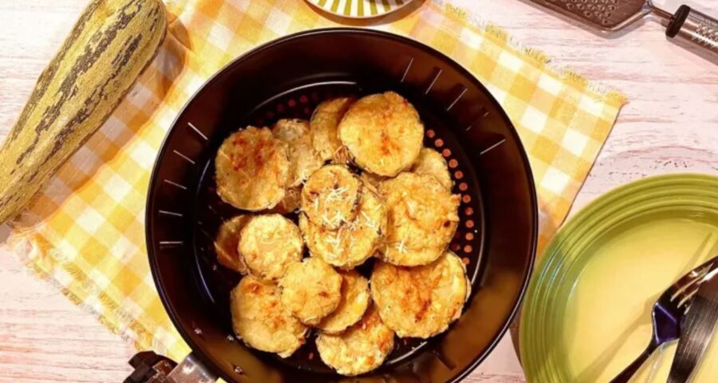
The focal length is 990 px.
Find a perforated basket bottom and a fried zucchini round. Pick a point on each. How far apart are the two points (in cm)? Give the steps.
Perforated basket bottom: at (224, 211), depth ~ 62.7 cm
Fried zucchini round: at (420, 295), depth ~ 60.2 cm
Offset across the image ~ 13.2 cm
Depth offset = 62.7 - 60.2 = 2.5 cm
Total distance = sqrt(offset across the image**2 + depth offset**2) = sqrt(13.2**2 + 2.5**2) = 13.4 cm
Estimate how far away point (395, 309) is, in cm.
60.0
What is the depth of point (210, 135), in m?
0.618
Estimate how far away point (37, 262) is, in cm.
63.7
